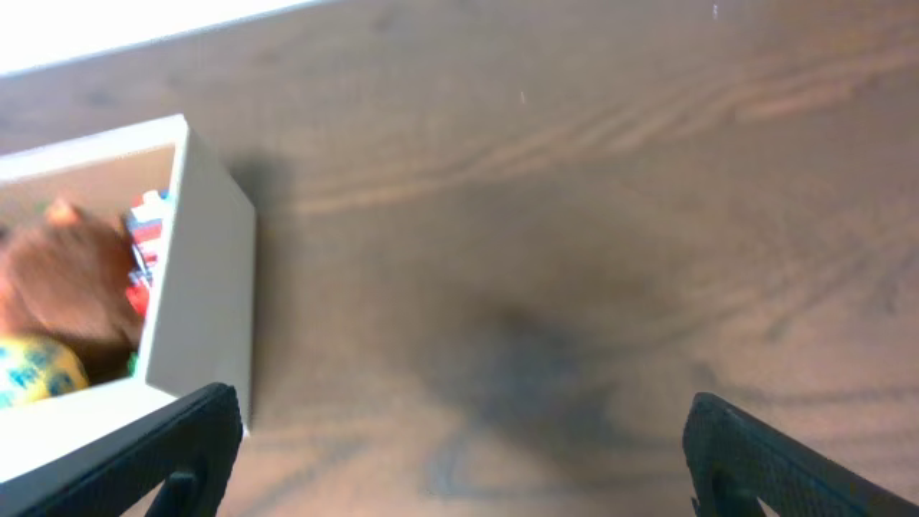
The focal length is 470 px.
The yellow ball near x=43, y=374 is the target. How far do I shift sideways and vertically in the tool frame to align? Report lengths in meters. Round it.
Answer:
The alignment correction needed for the yellow ball near x=43, y=374 in the gripper frame is 0.22 m to the left and 0.09 m down.
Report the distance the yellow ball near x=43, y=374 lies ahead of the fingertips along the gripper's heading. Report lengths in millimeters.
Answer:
Something like 123 mm.
